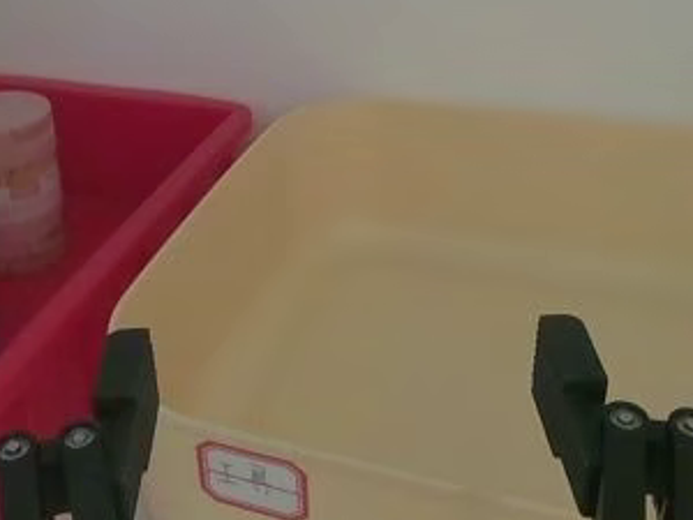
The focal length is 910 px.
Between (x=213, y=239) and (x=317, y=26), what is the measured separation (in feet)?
0.471

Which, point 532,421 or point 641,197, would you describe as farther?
point 641,197

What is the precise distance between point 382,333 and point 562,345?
0.242m

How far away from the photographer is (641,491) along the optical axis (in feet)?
0.475

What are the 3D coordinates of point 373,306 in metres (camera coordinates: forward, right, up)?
(0.426, 0.012, -0.020)

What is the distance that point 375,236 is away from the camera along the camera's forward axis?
468 millimetres

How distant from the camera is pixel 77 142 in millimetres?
487

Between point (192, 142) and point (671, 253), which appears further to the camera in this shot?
point (192, 142)

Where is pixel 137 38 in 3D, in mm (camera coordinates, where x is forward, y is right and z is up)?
(471, -112, 118)

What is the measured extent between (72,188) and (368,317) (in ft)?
0.634

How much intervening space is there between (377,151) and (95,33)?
166 mm

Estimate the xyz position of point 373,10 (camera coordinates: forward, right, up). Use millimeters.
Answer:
(432, 13, 121)

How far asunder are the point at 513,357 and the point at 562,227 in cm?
8.2

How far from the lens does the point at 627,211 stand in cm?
42.9

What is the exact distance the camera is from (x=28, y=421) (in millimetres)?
292

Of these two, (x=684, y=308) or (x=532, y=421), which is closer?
(x=532, y=421)

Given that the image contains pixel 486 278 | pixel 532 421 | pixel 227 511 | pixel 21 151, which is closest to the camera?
pixel 227 511

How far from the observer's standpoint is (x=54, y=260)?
447mm

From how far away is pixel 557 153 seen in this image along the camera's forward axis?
429mm

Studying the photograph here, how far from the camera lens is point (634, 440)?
15.1 cm

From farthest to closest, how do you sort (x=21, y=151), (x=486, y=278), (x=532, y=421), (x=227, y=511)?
(x=486, y=278)
(x=21, y=151)
(x=532, y=421)
(x=227, y=511)

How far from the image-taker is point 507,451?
1.151 feet

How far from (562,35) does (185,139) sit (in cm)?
19.5
